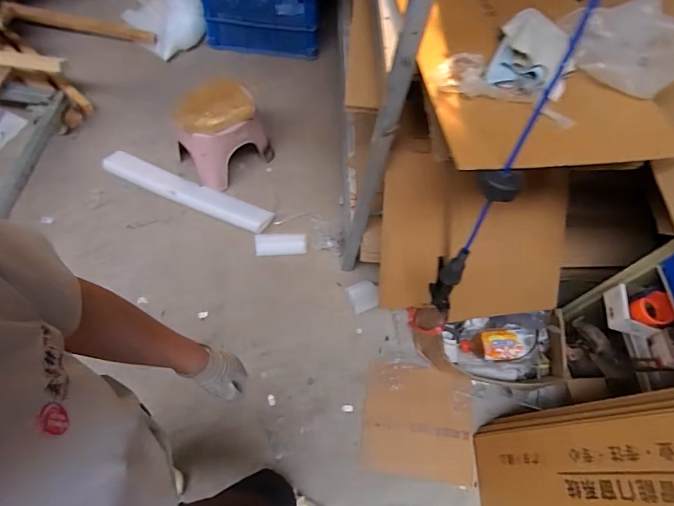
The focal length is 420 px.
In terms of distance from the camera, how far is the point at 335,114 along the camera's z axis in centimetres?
188.5

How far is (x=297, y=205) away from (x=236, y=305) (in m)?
0.470

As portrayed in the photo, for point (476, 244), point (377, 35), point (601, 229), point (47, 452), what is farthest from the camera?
point (601, 229)

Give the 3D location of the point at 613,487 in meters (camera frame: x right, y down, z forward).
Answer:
(0.562, 0.478, 0.861)

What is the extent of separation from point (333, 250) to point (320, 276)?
111 millimetres

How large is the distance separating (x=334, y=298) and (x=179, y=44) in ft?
4.946

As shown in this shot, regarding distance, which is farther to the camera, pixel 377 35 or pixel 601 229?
pixel 601 229

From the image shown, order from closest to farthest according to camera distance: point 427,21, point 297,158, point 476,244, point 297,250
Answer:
point 427,21 → point 476,244 → point 297,250 → point 297,158

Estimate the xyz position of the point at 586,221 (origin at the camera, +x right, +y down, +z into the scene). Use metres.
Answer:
(0.736, -0.092, 1.250)

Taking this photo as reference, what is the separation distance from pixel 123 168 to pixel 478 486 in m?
1.687

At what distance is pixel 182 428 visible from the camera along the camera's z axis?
1.273m

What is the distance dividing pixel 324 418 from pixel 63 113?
5.321 ft

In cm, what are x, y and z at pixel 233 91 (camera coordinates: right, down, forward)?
(-37.5, -58.8, 153.6)

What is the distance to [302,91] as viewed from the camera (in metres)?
1.922

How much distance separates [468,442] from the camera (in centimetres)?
132.7

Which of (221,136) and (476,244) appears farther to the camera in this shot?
(221,136)

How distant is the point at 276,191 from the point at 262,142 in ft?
0.670

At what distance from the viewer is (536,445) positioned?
1052 mm

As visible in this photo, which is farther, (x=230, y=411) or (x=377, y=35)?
(x=230, y=411)

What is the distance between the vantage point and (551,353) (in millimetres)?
1302

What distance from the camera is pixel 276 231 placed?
166.2 centimetres

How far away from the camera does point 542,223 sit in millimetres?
1087

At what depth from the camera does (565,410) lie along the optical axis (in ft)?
3.398
